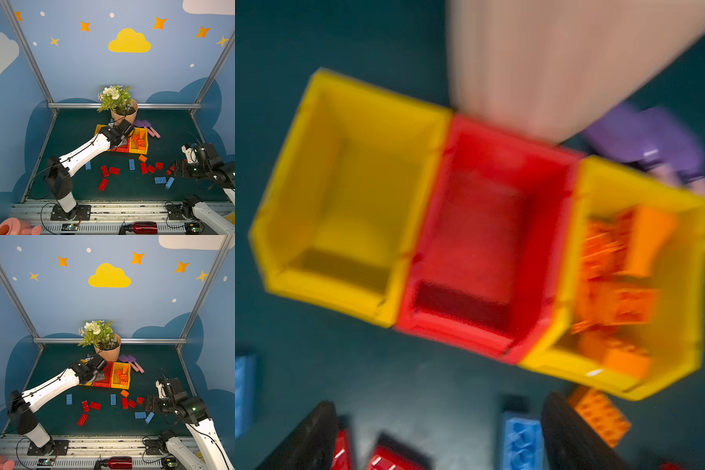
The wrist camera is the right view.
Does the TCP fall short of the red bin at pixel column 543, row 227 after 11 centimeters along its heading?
yes
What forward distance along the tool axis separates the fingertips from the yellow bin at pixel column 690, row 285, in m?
0.129 meters
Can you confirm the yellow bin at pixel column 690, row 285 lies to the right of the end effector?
yes
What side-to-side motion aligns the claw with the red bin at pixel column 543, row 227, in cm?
right: 10.5 centimeters
